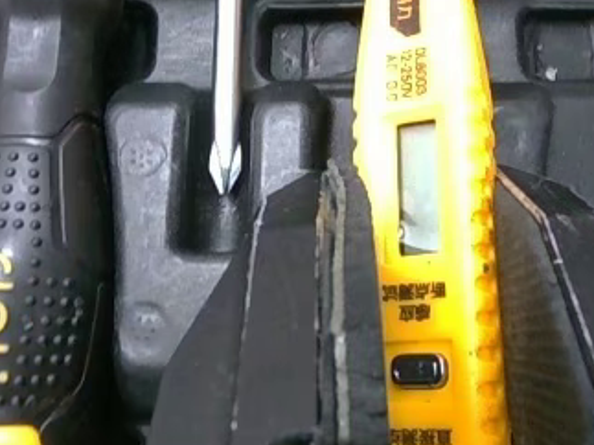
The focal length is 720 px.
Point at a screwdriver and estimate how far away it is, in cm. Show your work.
Location: (425, 160)
Endpoints: (356, 162), (492, 154)
Apparent size = sqrt((492 - 356)^2 + (162 - 154)^2) = 136 px
True size: about 1.8 cm
Distance from the camera = focal length * true size / apparent size = 720 * 1.8 / 136 = 9.5 cm
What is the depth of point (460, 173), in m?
0.095
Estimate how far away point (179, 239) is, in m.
0.100
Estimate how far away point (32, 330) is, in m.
0.089
